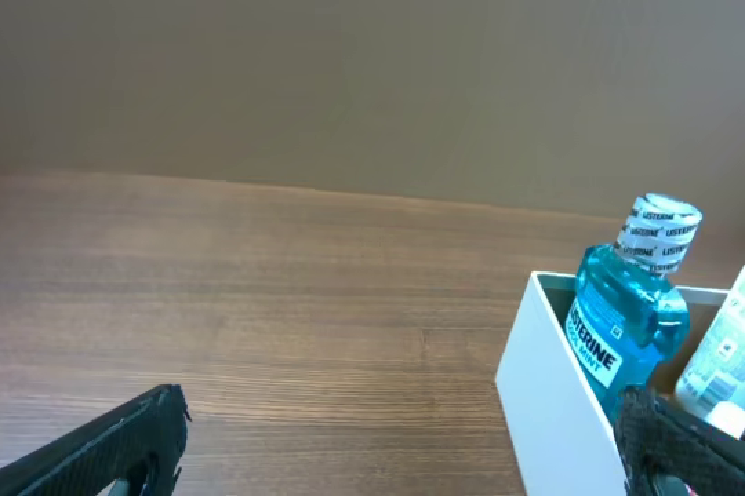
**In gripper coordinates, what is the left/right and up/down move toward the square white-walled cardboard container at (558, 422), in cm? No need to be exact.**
Right: 8 cm, down: 11 cm.

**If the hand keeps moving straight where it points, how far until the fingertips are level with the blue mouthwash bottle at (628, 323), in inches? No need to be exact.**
5 in.

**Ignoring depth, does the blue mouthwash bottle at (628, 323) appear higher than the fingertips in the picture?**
Yes.

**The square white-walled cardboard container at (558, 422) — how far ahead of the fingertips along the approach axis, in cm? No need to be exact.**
10 cm.

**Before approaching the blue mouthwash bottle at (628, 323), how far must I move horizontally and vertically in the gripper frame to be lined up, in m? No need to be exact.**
Right: 0.12 m, down: 0.06 m.

